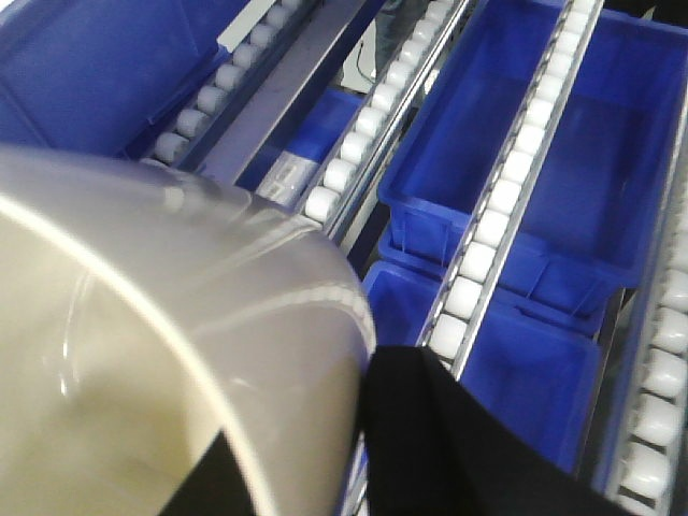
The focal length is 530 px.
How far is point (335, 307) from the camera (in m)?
0.10
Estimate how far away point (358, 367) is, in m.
0.11
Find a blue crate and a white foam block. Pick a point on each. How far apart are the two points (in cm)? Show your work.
Blue crate: at (531, 370), depth ≈ 86.2 cm
White foam block: at (449, 328), depth ≈ 40.7 cm
Difference across the image ≈ 26.3 cm
Depth difference = 86.2 - 40.7 = 45.5 cm
Straight-line distance = sqrt(difference across the image^2 + depth difference^2) = sqrt(26.3^2 + 45.5^2) = 52.6 cm
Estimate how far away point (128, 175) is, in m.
0.10
